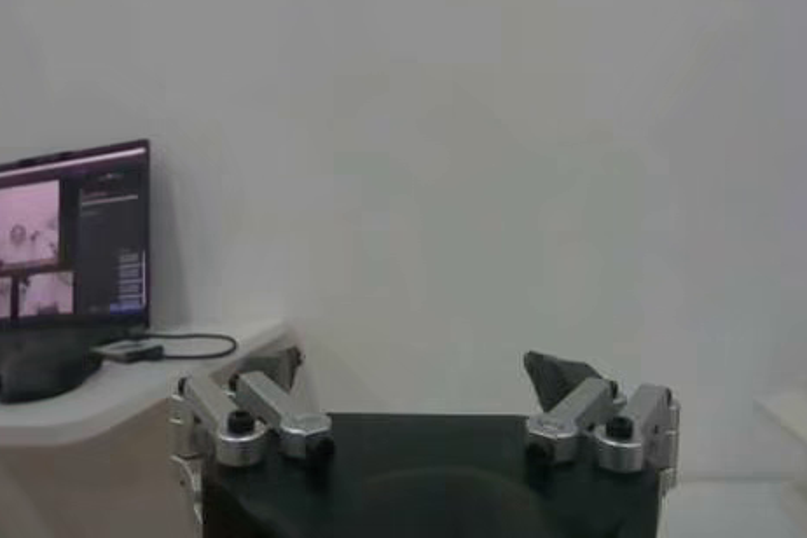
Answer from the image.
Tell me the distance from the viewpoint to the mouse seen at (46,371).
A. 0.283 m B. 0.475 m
B
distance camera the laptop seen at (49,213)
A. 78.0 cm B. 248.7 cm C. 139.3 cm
A
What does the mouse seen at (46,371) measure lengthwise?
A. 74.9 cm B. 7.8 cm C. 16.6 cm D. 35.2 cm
B
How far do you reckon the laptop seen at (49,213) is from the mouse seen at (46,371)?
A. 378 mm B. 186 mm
A
